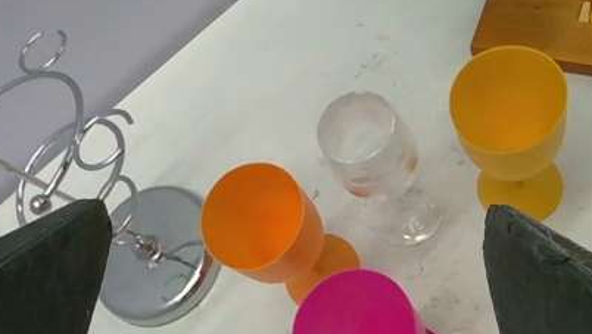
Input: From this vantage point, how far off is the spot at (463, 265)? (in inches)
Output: 22.3 in
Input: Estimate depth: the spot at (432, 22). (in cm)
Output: 68.1 cm
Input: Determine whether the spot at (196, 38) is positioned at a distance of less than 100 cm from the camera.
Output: yes
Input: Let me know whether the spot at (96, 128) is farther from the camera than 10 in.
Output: yes
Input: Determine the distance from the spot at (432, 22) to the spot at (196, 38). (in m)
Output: 0.293 m
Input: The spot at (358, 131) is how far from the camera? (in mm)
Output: 452 mm
